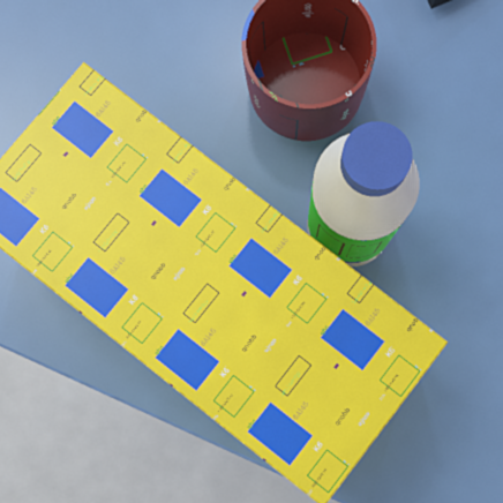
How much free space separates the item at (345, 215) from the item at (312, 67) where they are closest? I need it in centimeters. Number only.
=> 3.0
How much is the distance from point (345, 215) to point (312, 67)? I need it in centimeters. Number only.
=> 16.2
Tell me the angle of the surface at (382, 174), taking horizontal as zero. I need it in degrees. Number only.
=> 0
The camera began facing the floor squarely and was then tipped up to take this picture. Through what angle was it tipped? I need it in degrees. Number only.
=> 10
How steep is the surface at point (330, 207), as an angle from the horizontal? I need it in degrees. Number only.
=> 67
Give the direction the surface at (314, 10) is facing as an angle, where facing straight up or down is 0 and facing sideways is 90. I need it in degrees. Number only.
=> 89
